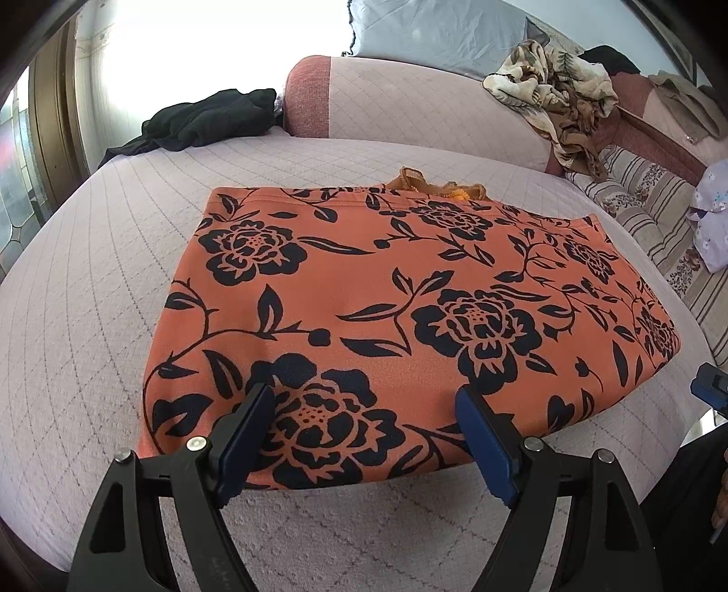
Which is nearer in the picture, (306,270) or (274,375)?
(274,375)

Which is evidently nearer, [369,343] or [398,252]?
[369,343]

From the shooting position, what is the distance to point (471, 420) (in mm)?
93

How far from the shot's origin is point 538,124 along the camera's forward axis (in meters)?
0.52

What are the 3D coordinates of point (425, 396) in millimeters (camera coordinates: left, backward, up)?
(-27, -115, -36)

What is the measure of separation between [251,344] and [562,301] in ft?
0.66

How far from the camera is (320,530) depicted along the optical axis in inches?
3.61

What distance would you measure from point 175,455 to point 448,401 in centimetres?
10.7

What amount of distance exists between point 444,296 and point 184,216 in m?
0.27

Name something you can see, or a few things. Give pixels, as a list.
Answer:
- quilted bed [91,283]

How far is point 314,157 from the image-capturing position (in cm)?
38.9

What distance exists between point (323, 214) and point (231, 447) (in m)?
0.19

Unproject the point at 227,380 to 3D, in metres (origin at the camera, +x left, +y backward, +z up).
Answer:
(0.058, -0.106, -0.029)

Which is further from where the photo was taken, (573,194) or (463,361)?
(573,194)

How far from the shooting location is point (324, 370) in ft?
0.39

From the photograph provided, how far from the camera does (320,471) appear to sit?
0.303 feet

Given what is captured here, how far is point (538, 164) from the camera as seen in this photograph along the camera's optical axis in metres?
0.60

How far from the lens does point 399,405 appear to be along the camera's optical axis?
112mm
